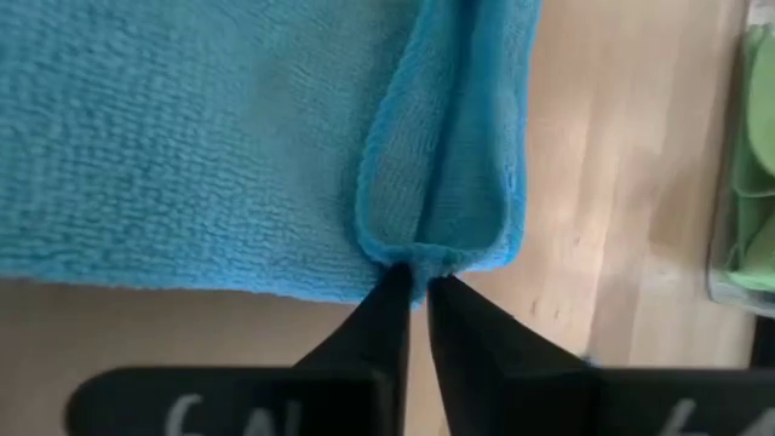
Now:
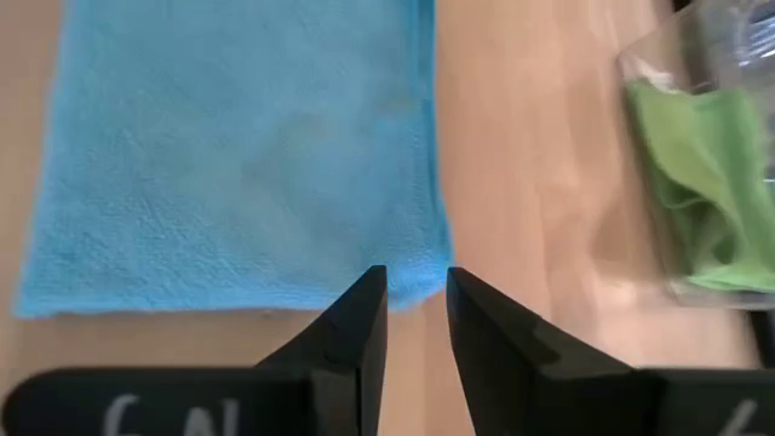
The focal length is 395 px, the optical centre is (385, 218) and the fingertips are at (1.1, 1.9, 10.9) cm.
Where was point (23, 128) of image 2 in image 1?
out of view
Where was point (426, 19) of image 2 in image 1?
out of view
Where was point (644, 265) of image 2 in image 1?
[692, 254]
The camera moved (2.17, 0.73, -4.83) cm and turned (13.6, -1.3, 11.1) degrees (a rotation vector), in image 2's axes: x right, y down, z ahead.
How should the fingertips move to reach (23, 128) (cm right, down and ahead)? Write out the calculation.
In image 1: out of view, so can't triangulate
Depth by eye ≈ 12.0 cm
Right of the camera = (x - centre x) · depth / focal length = (23 - 385) · 12.0 / 395 = -11.0 cm
Down from the camera = (y - centre y) · depth / focal length = (128 - 218) · 12.0 / 395 = -2.7 cm
Offset = (right, down, depth) - fingertips = (-11.0, -2.7, 12.0) - (1.1, 1.9, 10.9) = (-12.1, -4.6, 1.1) cm
Between the fingers? no
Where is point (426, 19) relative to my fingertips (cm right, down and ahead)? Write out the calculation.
In image 1: out of view, so can't triangulate
Depth by eye ≈ 21.8 cm
Right of the camera = (x - centre x) · depth / focal length = (426 - 385) · 21.8 / 395 = 2.3 cm
Down from the camera = (y - centre y) · depth / focal length = (19 - 218) · 21.8 / 395 = -11.0 cm
Offset = (right, down, depth) - fingertips = (2.3, -11.0, 21.8) - (1.1, 1.9, 10.9) = (1.2, -12.9, 10.9) cm
Between the fingers? no
